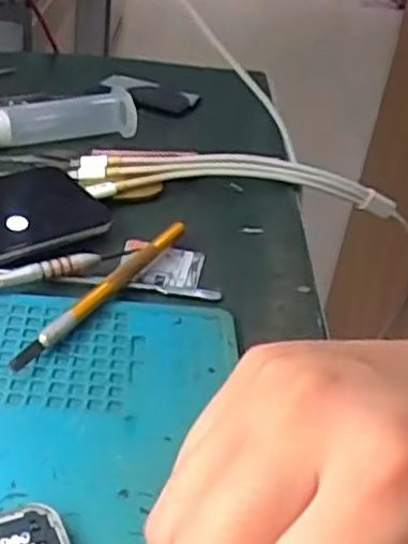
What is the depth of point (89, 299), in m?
0.332
